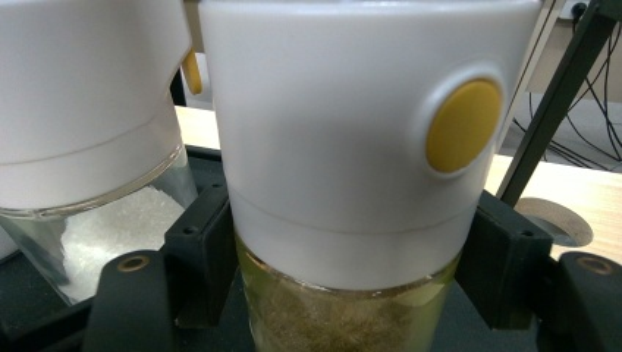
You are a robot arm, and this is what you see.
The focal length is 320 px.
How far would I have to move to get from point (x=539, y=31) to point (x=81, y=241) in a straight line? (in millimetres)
Roughly 1476 mm in a straight line.

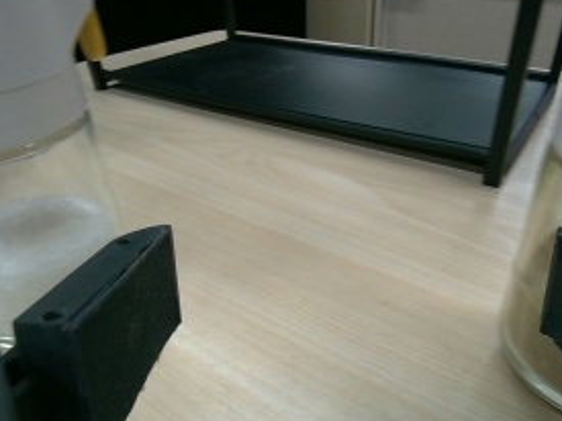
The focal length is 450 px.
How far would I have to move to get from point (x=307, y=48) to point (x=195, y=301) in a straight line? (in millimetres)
Roughly 414 mm in a straight line.

